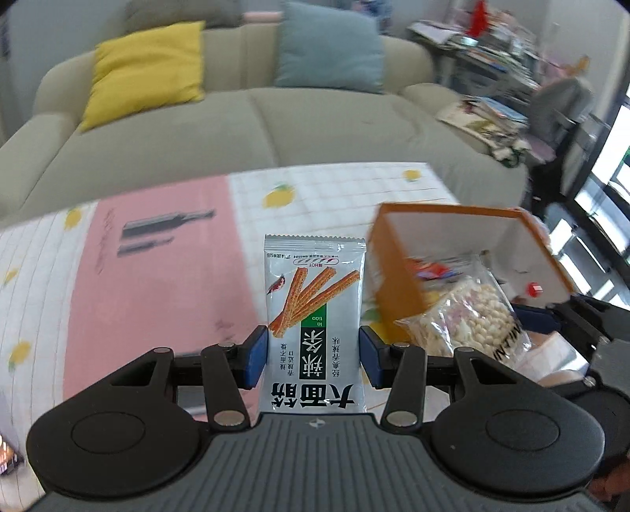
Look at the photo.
By my estimate, the point at <153, 287> is 37.5 centimetres from the camera.
The range from the camera to the point at <165, 73> is 73.2 centimetres.
When the point at <233, 413> and the point at <176, 169> are compared by distance to the camera, the closer is the point at <233, 413>.
The 3D distance between the point at <455, 304> and the point at <233, 413> comes to 15.3 centimetres.
